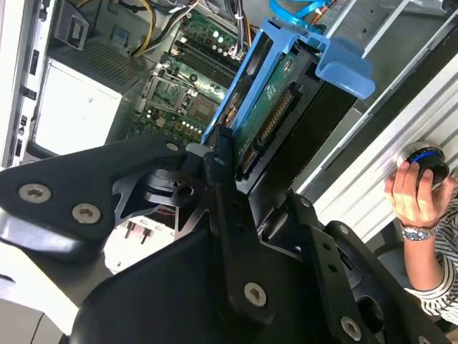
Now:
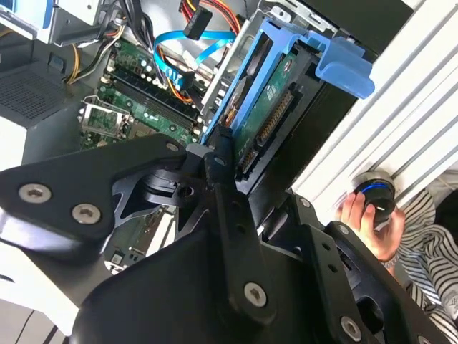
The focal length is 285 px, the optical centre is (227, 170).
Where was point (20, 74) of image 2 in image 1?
[93, 45]
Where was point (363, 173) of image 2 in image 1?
[412, 143]
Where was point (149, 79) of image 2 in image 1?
[220, 50]
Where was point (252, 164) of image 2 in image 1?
moved
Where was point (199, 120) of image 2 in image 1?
hidden
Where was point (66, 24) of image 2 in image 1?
out of view
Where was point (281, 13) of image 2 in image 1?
out of view
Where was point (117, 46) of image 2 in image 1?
[189, 18]
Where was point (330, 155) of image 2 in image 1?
hidden
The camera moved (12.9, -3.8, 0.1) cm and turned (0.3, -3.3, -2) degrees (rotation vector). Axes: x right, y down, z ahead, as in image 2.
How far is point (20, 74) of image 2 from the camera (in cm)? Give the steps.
Match in image 1: (93, 45)
Lens distortion: small
Without the rotation = (93, 45) rotated by (-0.3, 3.3, 2) degrees = (117, 46)
Parallax in x = 117 - 20 = 97 px
Pixels from centre = 117 - 227 = -110 px
Depth = (focal length * move right - pixels from centre * move ahead) / parallax = (285 * 12.9 - (-110) * 0.1) / 97 = (3676.5 - (-11)) / 97 = 3687.5 / 97 = 38.0 cm
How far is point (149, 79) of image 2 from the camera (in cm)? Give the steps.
Match in image 1: (220, 50)
Lens distortion: small
Without the rotation = (220, 50) rotated by (-0.3, 3.3, 2) degrees = (241, 52)
Parallax in x = 241 - 149 = 92 px
Pixels from centre = 241 - 227 = 14 px
Depth = (focal length * move right - pixels from centre * move ahead) / parallax = (285 * 12.9 - 14 * 0.1) / 92 = (3676.5 - 1.4) / 92 = 3675.1 / 92 = 39.9 cm
